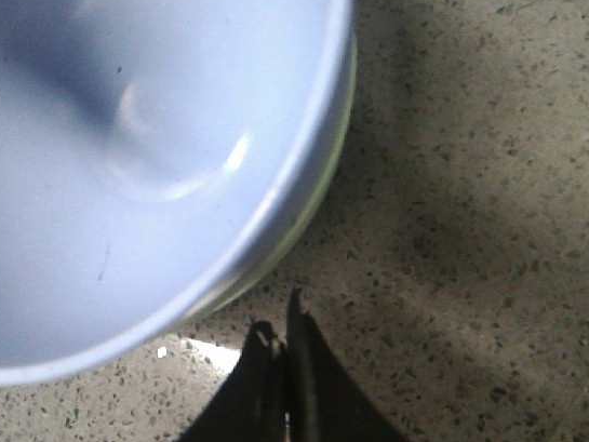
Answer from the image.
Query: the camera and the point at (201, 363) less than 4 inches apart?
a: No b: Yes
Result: a
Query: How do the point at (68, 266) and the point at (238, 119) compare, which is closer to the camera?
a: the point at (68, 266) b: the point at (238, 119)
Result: a
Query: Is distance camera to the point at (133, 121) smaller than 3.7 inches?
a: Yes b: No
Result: b
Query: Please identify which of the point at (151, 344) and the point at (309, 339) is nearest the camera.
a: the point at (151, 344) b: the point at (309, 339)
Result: b
